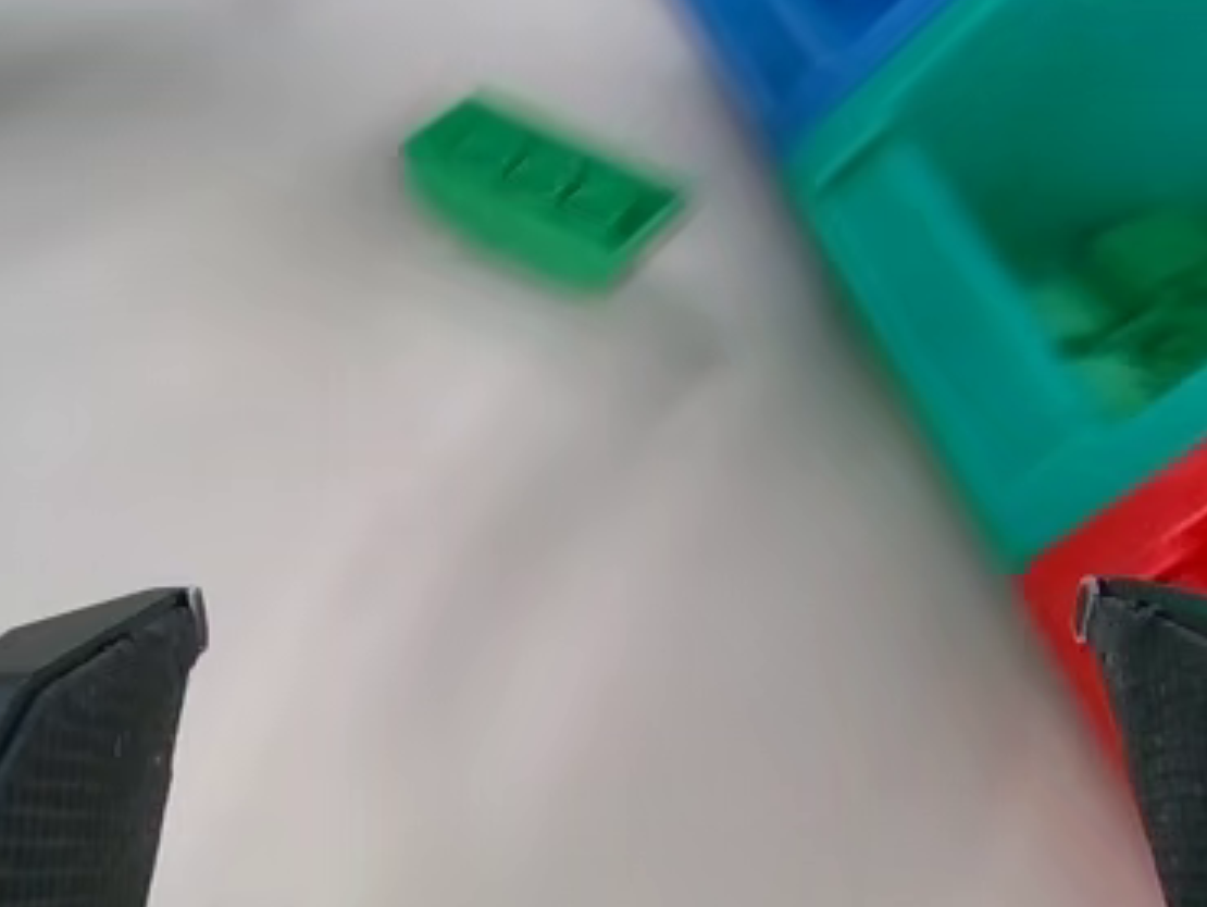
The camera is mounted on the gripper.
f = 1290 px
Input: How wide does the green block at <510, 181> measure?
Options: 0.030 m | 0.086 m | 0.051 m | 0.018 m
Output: 0.030 m
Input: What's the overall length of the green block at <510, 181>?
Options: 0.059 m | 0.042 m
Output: 0.059 m
